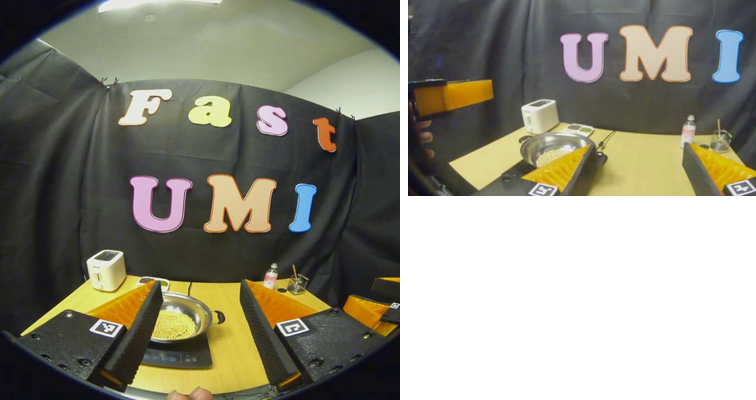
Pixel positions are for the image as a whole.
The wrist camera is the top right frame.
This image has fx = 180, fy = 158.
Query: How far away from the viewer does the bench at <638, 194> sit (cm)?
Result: Approximately 44.4 cm
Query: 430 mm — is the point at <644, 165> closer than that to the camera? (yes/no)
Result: No
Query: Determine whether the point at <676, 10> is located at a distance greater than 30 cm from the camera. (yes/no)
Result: Yes
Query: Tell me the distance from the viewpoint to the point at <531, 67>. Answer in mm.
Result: Approximately 1028 mm
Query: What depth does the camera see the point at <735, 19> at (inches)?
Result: Approximately 19.8 in
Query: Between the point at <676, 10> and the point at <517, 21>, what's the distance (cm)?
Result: Approximately 91.9 cm
